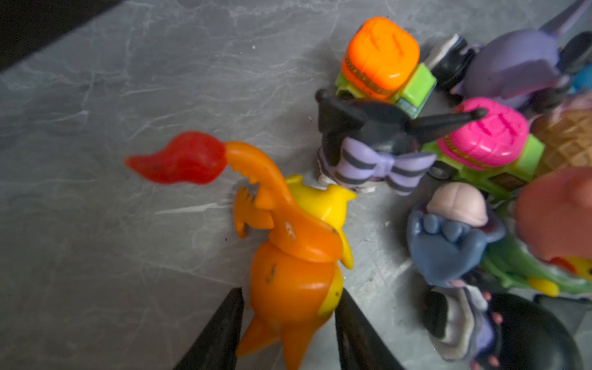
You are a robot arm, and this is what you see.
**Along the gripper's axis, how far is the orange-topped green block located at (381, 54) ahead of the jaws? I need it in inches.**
1.5 inches.

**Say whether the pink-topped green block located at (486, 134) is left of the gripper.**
No.

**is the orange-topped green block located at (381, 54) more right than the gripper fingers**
Yes.

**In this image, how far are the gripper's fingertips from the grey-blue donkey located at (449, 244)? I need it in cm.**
7.4 centimetres.

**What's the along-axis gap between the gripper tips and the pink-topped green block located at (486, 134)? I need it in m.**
0.025 metres.

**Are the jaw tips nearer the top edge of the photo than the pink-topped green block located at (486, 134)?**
No.

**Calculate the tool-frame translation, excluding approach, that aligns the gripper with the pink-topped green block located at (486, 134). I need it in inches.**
Right by 3.4 inches; up by 2.5 inches.

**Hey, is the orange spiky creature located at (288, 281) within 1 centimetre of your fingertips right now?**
No.

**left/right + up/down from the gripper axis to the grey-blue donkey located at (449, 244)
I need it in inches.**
Right by 2.7 inches; up by 1.0 inches.

